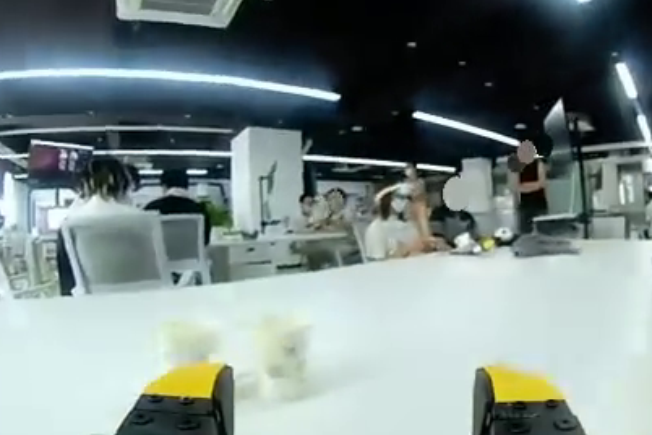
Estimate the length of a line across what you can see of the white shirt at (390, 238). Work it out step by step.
Real size ≈ 28.3 cm
Endpoints: (365, 238), (417, 238)
Apparent size = 417 - 365 = 52 px
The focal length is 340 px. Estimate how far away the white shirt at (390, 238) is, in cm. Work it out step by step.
Depth = focal length · real size / apparent size = 340 · 28.3 / 52 = 185.0 cm
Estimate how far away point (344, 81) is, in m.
3.980
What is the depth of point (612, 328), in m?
0.402
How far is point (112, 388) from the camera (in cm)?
28.6
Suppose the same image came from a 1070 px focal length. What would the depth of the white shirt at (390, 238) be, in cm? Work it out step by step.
Depth = focal length · real size / apparent size = 1070 · 28.3 / 52 = 582.3 cm
